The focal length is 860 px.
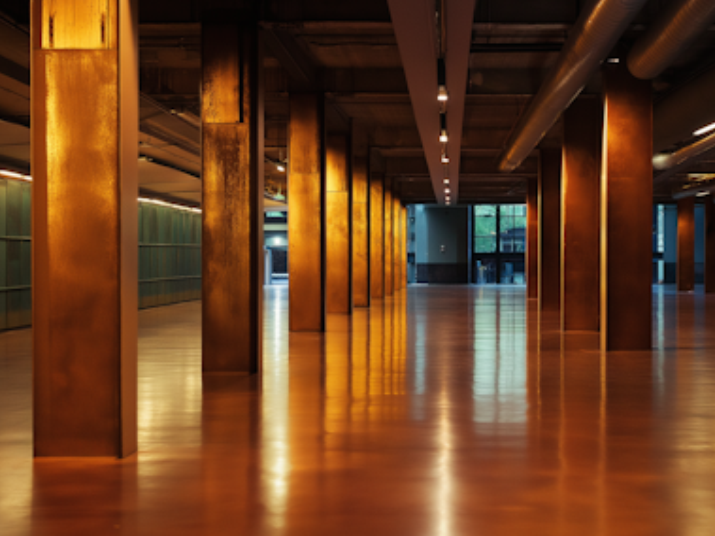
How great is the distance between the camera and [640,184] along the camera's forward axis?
1445cm

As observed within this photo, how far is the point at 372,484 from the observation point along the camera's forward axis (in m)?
5.82

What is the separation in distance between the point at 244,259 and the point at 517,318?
12161 mm

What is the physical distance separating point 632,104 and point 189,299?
86.6 feet

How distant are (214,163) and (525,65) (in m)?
7.48

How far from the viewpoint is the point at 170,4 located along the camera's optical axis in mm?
12958

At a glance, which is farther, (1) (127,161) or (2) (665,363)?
(2) (665,363)

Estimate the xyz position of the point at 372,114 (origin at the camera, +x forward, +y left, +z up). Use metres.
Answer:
(23.76, -0.43, 4.20)

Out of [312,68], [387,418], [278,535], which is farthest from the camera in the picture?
[312,68]

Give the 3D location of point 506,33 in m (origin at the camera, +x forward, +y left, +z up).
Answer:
(14.02, -2.44, 3.85)

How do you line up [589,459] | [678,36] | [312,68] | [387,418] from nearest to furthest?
[589,459], [387,418], [678,36], [312,68]

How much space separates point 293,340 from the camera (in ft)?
55.1

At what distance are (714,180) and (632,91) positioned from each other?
2252 centimetres

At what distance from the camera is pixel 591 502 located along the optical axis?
5.23 meters

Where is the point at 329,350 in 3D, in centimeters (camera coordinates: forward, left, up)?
(1490, 48, -141)

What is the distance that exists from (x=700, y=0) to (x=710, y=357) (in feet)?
22.0

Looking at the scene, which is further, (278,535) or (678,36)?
(678,36)

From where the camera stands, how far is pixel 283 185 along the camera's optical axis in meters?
38.6

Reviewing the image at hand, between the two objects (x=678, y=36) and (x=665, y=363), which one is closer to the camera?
(x=678, y=36)

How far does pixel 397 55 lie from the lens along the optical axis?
1651 centimetres

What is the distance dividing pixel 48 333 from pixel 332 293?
56.6 feet

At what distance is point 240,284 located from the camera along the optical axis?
12.5 meters

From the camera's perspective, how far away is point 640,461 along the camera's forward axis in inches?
249
